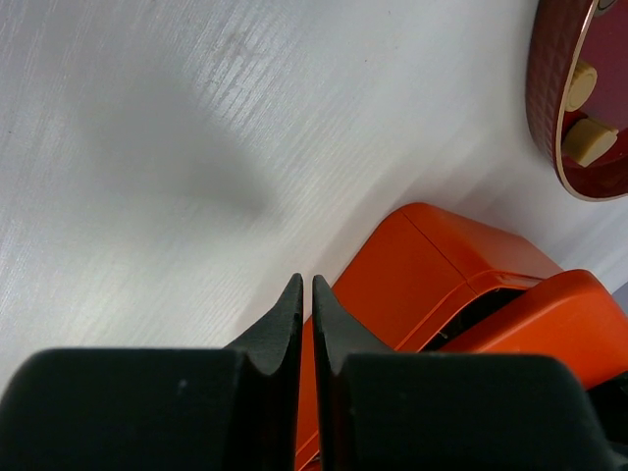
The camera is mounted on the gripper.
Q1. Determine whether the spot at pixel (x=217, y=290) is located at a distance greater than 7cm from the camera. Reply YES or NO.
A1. YES

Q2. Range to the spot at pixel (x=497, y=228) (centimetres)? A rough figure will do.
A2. Roughly 26cm from the viewpoint.

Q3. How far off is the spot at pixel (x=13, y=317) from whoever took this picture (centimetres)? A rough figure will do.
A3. 14cm.

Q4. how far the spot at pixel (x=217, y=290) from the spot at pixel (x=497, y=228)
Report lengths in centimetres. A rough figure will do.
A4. Close to 19cm.

